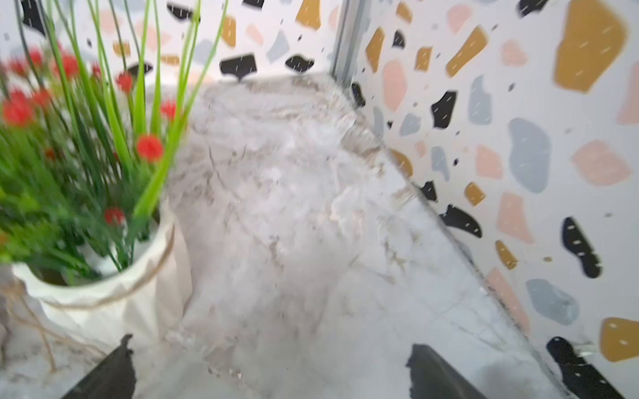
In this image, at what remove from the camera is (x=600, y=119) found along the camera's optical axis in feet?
0.811

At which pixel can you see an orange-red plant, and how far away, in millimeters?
[109,295], 147 millimeters

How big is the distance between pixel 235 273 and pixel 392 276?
13.5cm

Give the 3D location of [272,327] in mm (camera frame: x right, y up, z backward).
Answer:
(-37, -90, -227)

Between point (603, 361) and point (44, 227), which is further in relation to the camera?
point (603, 361)

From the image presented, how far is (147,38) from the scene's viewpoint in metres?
0.371

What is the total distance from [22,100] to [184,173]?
0.213m

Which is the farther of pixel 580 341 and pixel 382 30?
pixel 382 30

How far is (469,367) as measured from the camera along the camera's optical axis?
0.790 feet

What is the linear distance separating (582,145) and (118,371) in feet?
1.046

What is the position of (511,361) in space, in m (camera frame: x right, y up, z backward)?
(0.137, -0.110, -0.250)

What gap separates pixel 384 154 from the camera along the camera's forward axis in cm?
37.7

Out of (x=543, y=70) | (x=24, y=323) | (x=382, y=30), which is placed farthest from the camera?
(x=382, y=30)

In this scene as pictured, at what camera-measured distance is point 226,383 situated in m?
0.198

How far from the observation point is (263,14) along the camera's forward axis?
41.2 centimetres

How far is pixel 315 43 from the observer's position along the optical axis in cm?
47.5

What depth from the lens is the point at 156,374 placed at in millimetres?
191

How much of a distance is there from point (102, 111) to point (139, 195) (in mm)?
41
